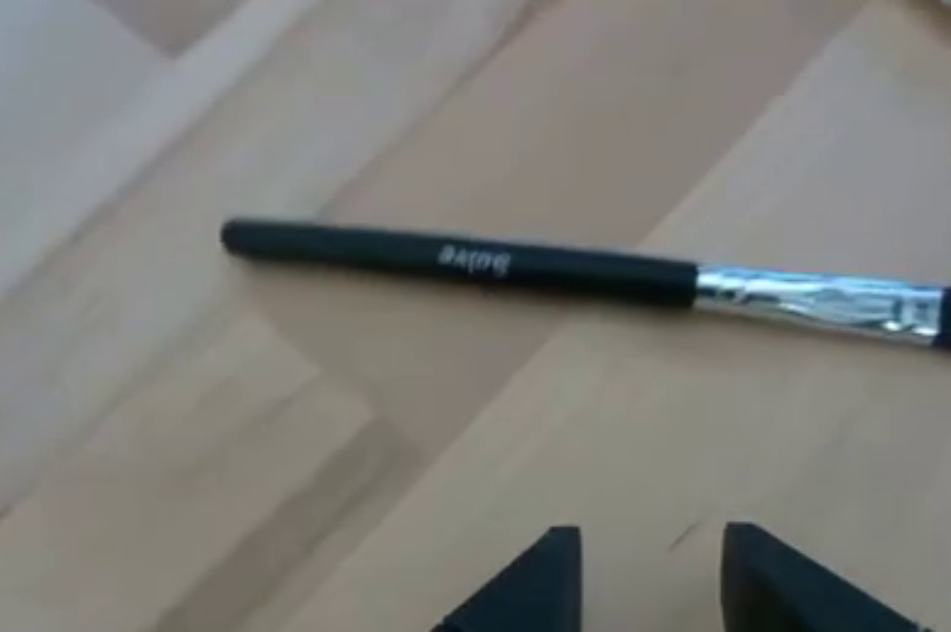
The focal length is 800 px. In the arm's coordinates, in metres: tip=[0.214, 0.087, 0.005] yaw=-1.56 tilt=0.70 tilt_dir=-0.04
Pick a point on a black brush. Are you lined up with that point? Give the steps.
Black brush: pixel (501, 263)
Going straight down, the gripper lands at: (621, 576)
Error right in the picture ≈ -0.019 m
Error up in the picture ≈ 0.051 m
Picture right, in the arm's axes = (cos(yaw), sin(yaw)) = (cos(-1.56), sin(-1.56)) = (0.011, -1.000)
Picture up, in the arm's axes = (-sin(yaw), cos(yaw)) = (1.000, 0.011)
Move = error right · picture right + error up · picture up = -0.019 · (0.011, -1.000) + 0.051 · (1.000, 0.011) = (0.051, 0.020) m
Goal = tip + move = (0.214, 0.087) + (0.051, 0.020) = (0.265, 0.107) m
Distance to move = √(0.051² + 0.020²) = 0.055 m
Lined up (within 0.02 m)? 0.055 ≥ 0.02, so no
